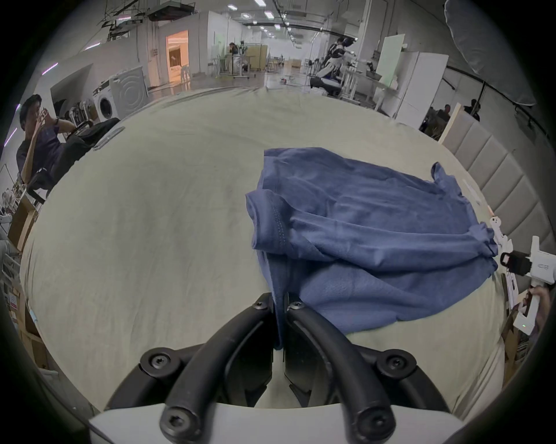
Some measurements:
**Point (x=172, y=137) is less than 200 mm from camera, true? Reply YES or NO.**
NO

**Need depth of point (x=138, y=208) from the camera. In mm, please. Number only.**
177

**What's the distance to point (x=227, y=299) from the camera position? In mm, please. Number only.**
134

